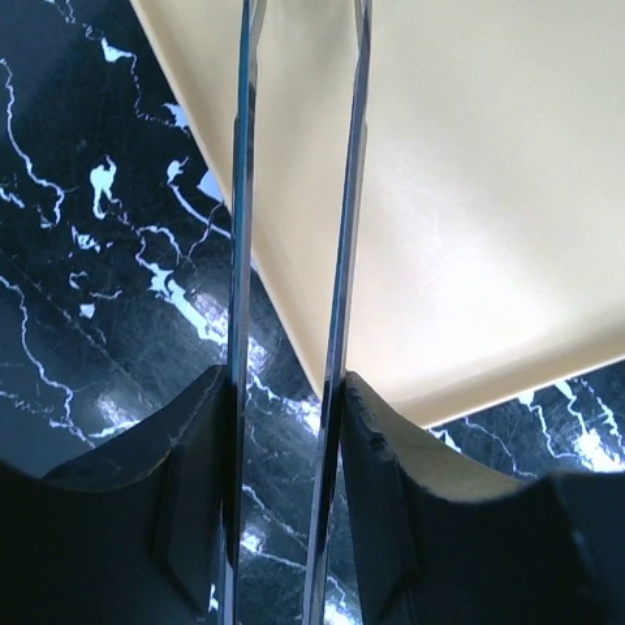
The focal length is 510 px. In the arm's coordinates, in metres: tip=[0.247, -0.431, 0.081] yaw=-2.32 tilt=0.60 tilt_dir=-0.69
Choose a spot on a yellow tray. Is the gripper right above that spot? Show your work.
Yellow tray: at (531, 248)
Where the gripper would land: (292, 329)
Gap right in the image ≈ 0.092 m
Gap up in the image ≈ 0.033 m
Image right, in the arm's axes = (cos(yaw), sin(yaw)) = (cos(-2.32), sin(-2.32)) = (-0.681, -0.732)
Image up, in the arm's axes = (-sin(yaw), cos(yaw)) = (0.732, -0.681)
Move = gap right × image right + gap up × image up = 0.092 × (-0.681, -0.732) + 0.033 × (0.732, -0.681) = (-0.038, -0.090) m
Target = tip + move = (0.247, -0.431) + (-0.038, -0.090) = (0.209, -0.521) m
Distance to move = √((-0.038)² + (-0.090)²) = 0.098 m
Lined up (within 0.02 m)? 0.098 ≥ 0.02, so no
